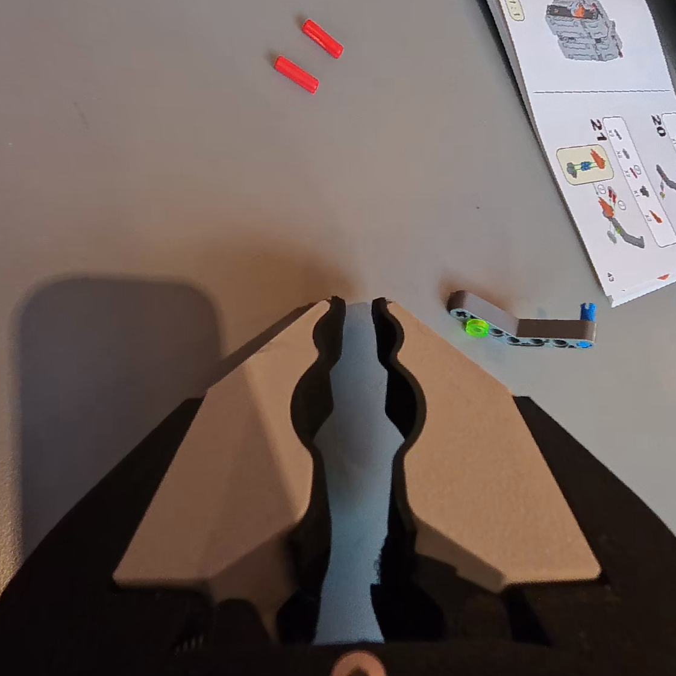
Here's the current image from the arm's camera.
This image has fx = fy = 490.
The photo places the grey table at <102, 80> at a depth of 149 millimeters.
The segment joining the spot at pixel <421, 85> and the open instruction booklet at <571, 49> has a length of 96 millimeters.
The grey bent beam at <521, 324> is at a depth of 173 millimeters.
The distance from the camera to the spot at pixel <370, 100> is 185 millimeters.
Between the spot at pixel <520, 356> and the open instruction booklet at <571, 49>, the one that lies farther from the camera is the open instruction booklet at <571, 49>.
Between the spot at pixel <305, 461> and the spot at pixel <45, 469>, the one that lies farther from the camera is the spot at pixel <45, 469>.
